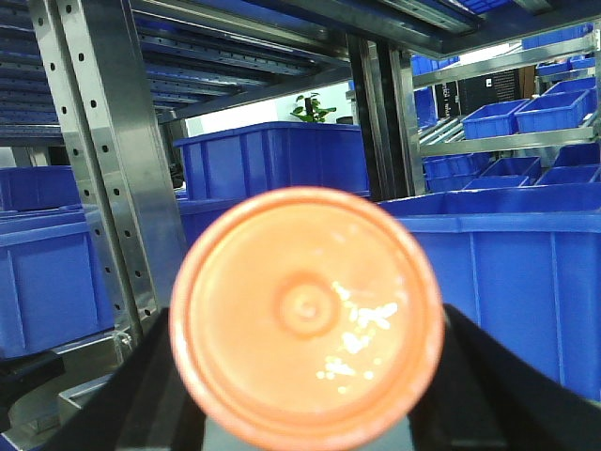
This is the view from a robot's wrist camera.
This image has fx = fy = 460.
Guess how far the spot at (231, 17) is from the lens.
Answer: about 75.8 centimetres
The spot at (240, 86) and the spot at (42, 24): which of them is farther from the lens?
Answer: the spot at (240, 86)
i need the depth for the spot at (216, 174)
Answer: about 103.6 centimetres
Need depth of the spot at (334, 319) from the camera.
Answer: about 9.0 centimetres
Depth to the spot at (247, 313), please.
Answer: about 9.0 centimetres
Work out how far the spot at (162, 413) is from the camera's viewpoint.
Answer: about 8.1 centimetres
